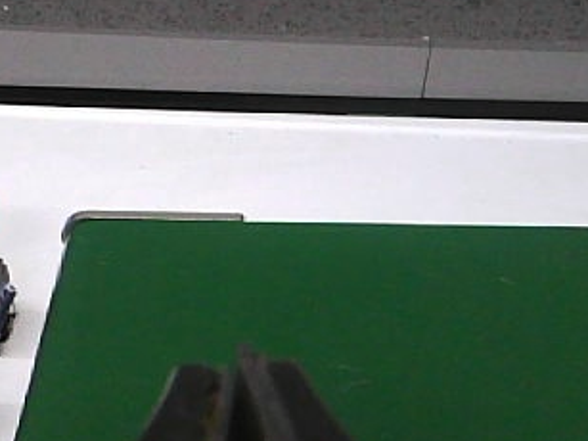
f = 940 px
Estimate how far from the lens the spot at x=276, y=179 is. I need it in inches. 21.5 in
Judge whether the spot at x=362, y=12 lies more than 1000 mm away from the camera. nope
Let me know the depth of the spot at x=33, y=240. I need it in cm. 49.9 cm
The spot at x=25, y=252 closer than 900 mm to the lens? yep
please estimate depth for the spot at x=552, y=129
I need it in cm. 59.6 cm
